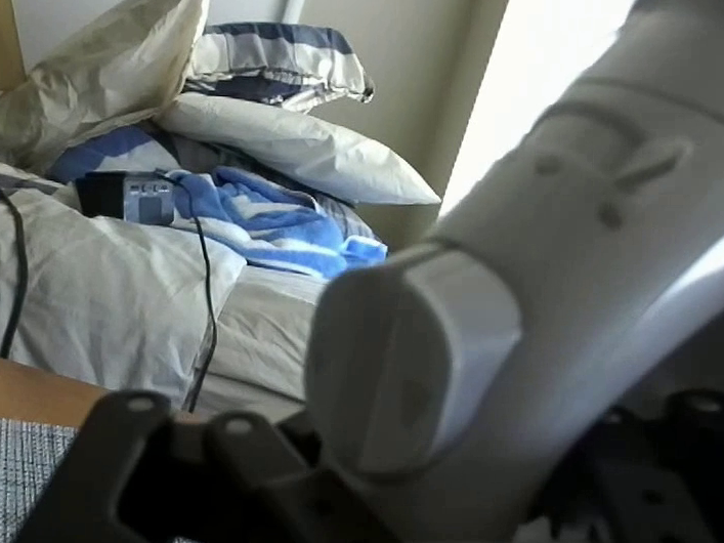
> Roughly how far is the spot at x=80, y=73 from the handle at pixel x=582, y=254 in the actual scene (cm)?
114.2 centimeters
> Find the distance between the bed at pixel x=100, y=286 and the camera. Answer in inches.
28.0 inches
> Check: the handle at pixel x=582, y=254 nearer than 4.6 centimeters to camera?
Nope
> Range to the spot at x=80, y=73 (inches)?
43.9 inches
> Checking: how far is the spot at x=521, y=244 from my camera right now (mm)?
118 millimeters
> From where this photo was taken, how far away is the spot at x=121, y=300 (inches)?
28.0 inches
